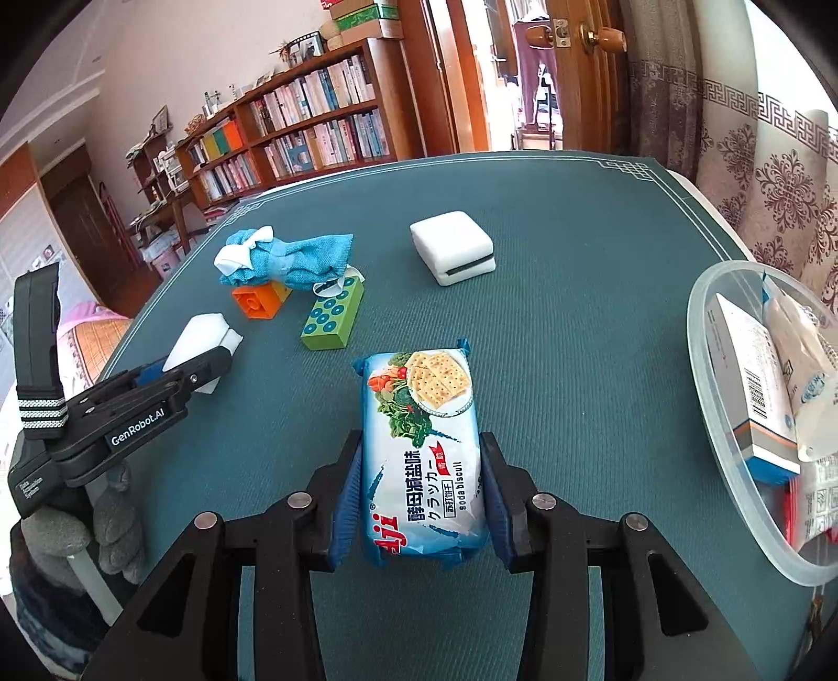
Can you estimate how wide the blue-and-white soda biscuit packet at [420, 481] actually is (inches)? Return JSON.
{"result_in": 1.5}
